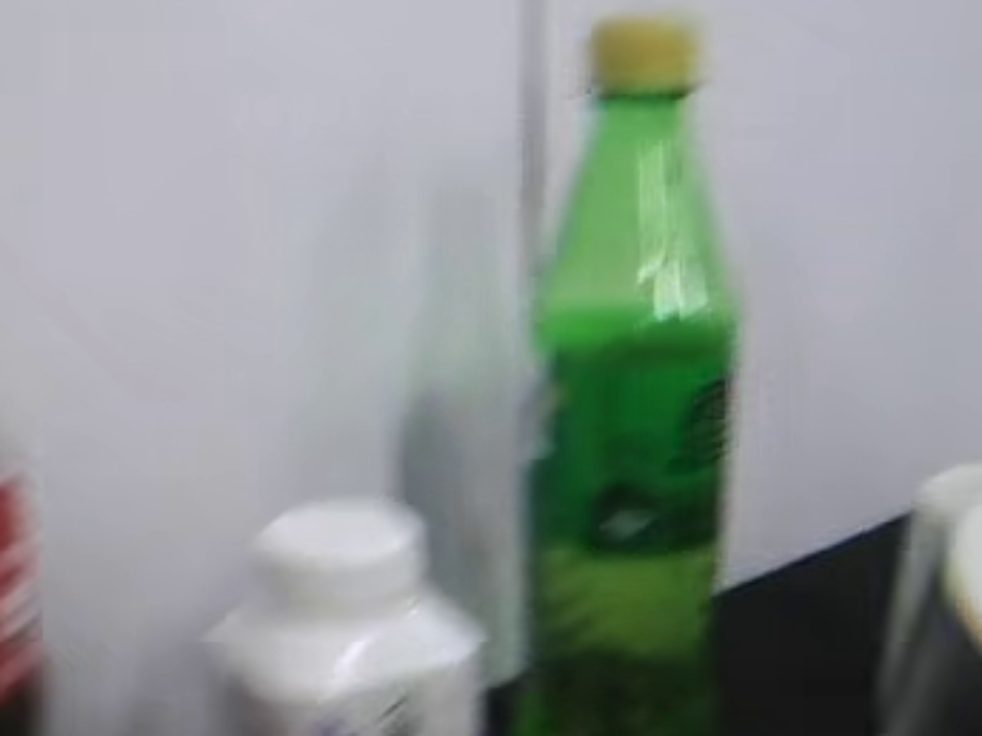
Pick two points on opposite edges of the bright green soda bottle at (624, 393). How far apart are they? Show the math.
True size ≈ 5.2 cm
Edges: (544, 390), (729, 397)
Size in pixels = √((729 - 544)² + (397 - 390)²) = 185 px
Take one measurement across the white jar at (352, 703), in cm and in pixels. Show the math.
True size ≈ 6.5 cm
Edges: (221, 703), (481, 703)
Size in pixels = 481 - 221 = 260 px
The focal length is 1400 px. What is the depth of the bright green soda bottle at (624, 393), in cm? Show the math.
Distance from the camera = focal length × true size / size in pixels = 1400 × 5.2 / 185 = 39.4 cm
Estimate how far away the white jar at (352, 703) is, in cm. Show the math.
Distance from the camera = focal length × true size / size in pixels = 1400 × 6.5 / 260 = 35.0 cm
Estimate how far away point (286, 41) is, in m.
0.399
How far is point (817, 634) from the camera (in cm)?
57.4
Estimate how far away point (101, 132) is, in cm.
36.9
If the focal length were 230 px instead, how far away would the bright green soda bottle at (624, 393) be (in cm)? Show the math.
Distance from the camera = focal length × true size / size in pixels = 230 × 5.2 / 185 = 6.5 cm
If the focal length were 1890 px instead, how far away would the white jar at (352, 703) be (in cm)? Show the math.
Distance from the camera = focal length × true size / size in pixels = 1890 × 6.5 / 260 = 47.2 cm
